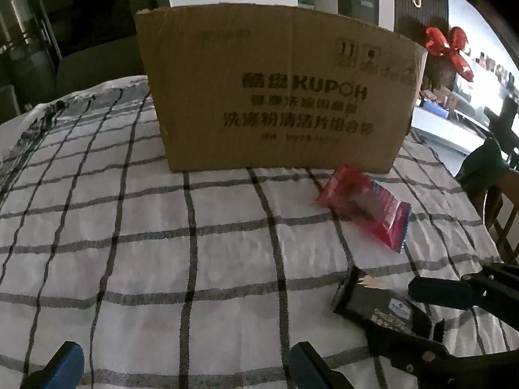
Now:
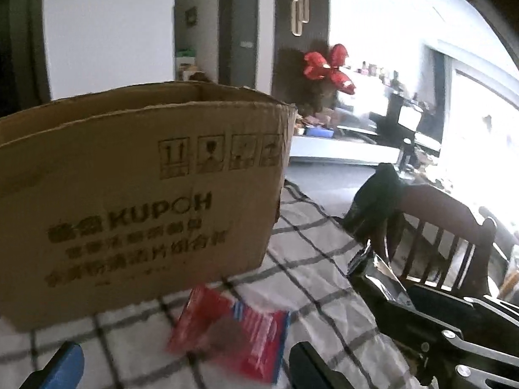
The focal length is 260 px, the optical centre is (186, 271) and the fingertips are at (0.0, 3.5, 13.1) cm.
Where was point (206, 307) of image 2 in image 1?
[350, 178]
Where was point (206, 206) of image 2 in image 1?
[362, 97]
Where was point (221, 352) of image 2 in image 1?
[359, 215]
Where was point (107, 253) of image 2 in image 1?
[283, 109]
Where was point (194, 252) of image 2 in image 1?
[345, 134]
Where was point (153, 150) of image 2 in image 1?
[333, 42]
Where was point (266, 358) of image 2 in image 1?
[394, 231]
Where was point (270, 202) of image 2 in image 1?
[406, 115]
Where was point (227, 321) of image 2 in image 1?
[366, 192]
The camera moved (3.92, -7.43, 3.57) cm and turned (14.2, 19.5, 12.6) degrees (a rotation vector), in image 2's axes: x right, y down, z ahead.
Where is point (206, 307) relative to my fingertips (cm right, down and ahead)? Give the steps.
Same point in image 1: (350, 178)
Lens distortion: too large to triangulate
Depth ≈ 18.9 cm
Right of the camera = (x - centre x) × depth / focal length = (206 - 186) × 18.9 / 260 = 1.5 cm
Down from the camera = (y - centre y) × depth / focal length = (307 - 271) × 18.9 / 260 = 2.6 cm
Offset = (right, down, depth) - fingertips = (1.5, 2.6, 18.9) - (0.0, 3.5, 13.1) = (1.5, -0.9, 5.8) cm
Between the fingers? no
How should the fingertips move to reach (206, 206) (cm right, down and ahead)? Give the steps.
Same point in image 1: (362, 97)
Lens distortion: too large to triangulate
Depth ≈ 16.3 cm
Right of the camera = (x - centre x) × depth / focal length = (206 - 186) × 16.3 / 260 = 1.3 cm
Down from the camera = (y - centre y) × depth / focal length = (206 - 271) × 16.3 / 260 = -4.1 cm
Offset = (right, down, depth) - fingertips = (1.3, -4.1, 16.3) - (0.0, 3.5, 13.1) = (1.3, -7.6, 3.2) cm
Between the fingers? no
